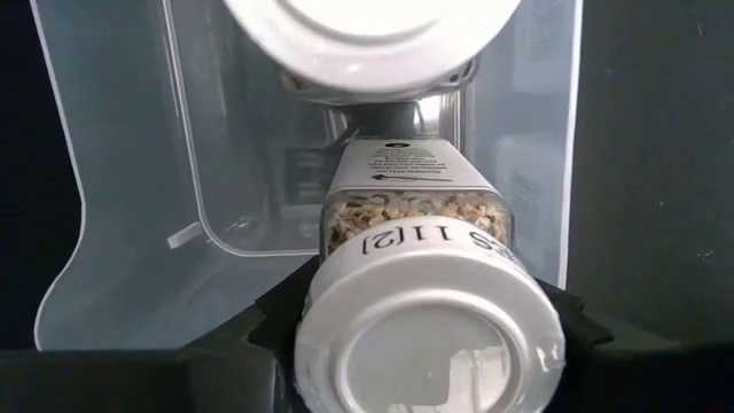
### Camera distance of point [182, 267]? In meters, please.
Close to 0.185 meters.

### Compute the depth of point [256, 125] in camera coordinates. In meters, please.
Estimated at 0.158 meters.

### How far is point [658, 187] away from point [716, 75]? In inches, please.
Looks like 1.9 inches.

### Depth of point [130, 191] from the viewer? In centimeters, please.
Around 17.0 centimeters.

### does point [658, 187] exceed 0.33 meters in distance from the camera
no

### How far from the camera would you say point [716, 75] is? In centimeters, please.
It's roughly 15.1 centimeters from the lens.

